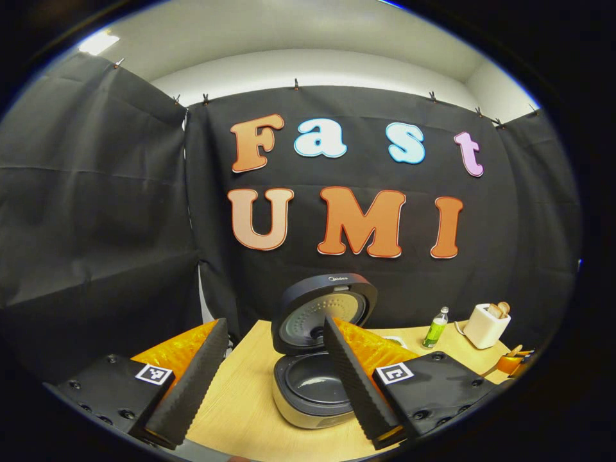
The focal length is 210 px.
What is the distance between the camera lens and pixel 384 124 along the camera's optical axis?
81.6 cm

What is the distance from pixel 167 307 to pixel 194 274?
277 millimetres

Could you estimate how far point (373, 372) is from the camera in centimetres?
7.1

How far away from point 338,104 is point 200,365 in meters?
1.123

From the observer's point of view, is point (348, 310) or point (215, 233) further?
point (215, 233)

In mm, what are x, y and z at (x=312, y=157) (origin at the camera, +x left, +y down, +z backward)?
(-29, -373, -870)

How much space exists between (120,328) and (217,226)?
756 millimetres

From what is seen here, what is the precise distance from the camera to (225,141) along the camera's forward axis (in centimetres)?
90.9

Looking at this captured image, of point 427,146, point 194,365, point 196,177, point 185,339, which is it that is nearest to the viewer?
point 194,365

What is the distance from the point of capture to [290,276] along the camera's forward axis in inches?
36.24

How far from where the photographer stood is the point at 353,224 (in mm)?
857

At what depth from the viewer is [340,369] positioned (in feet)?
0.318

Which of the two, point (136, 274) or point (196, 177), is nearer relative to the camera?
point (136, 274)

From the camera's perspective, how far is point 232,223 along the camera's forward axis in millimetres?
968

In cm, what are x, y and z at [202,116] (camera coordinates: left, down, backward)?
(59.3, -79.5, -92.9)

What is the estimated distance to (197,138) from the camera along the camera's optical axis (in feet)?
3.068

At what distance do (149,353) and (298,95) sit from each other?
1.189m

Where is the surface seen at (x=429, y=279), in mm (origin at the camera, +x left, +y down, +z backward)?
(-586, 250, -825)

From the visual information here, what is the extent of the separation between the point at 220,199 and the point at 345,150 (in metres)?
0.690

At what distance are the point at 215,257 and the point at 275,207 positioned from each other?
1.542ft

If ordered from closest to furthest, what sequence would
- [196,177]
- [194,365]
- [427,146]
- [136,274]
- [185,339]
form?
[194,365] → [185,339] → [136,274] → [427,146] → [196,177]

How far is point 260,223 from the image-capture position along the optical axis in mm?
928

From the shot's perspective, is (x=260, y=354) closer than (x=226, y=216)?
Yes
